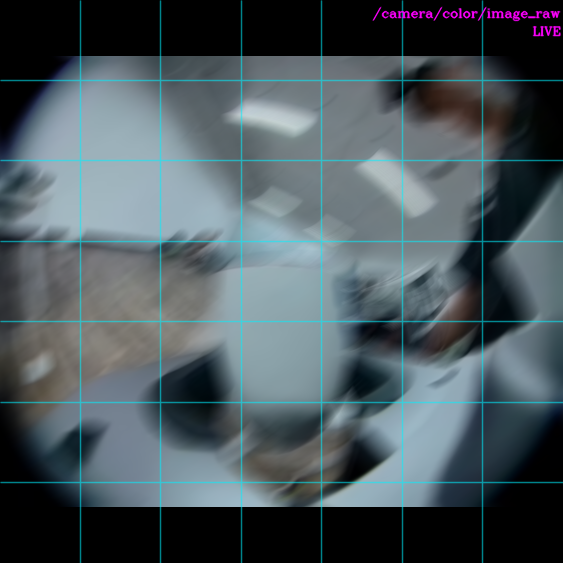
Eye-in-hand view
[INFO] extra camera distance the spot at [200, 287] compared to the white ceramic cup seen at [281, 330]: 2.11 metres.
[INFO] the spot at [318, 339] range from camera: 0.06 metres.
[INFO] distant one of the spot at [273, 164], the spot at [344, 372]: The spot at [273, 164].
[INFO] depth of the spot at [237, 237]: 5.13 metres.
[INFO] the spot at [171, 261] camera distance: 2.47 metres.
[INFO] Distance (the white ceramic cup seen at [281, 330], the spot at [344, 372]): 0.06 metres.
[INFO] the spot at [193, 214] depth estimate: 3.20 metres.
